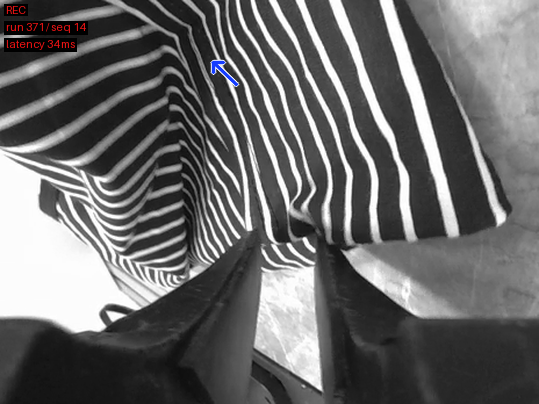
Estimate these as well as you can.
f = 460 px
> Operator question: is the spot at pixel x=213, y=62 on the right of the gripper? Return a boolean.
false
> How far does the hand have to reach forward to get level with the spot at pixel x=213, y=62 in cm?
4.9 centimeters
